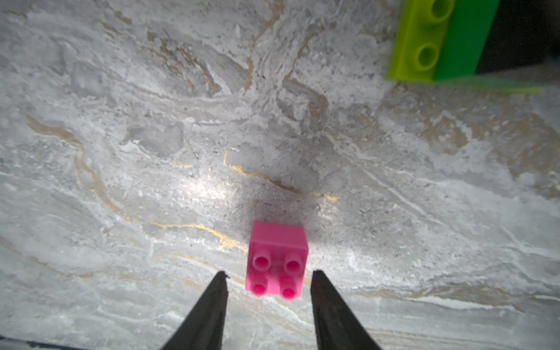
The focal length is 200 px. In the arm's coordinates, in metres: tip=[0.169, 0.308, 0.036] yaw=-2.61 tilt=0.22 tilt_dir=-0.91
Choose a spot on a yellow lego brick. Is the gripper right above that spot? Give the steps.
Yellow lego brick: at (424, 17)
Going straight down, the gripper lands at: (274, 244)
Offset right in the image ≈ 0.062 m
Offset up in the image ≈ 0.111 m
Image right, in the arm's axes = (cos(yaw), sin(yaw)) = (cos(-2.61), sin(-2.61)) = (-0.862, -0.507)
Image up, in the arm's axes = (-sin(yaw), cos(yaw)) = (0.507, -0.862)
Move = offset right * image right + offset up * image up = 0.062 * (-0.862, -0.507) + 0.111 * (0.507, -0.862) = (0.003, -0.127) m
New position = tip + move = (0.169, 0.308) + (0.003, -0.127) = (0.172, 0.181) m
Distance to move = sqrt(0.003^2 + (-0.127)^2) = 0.127 m
Lined up (within 0.02 m)? 0.127 >= 0.02, so no
